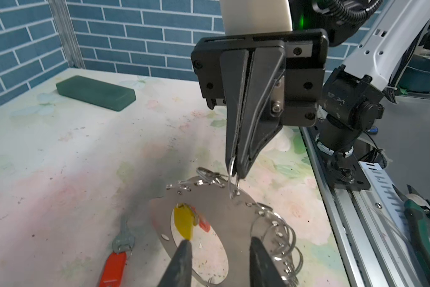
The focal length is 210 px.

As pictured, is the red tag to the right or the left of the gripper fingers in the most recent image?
Left
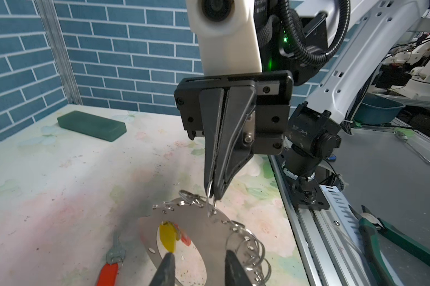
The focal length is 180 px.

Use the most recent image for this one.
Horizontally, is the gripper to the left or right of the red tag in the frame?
Right
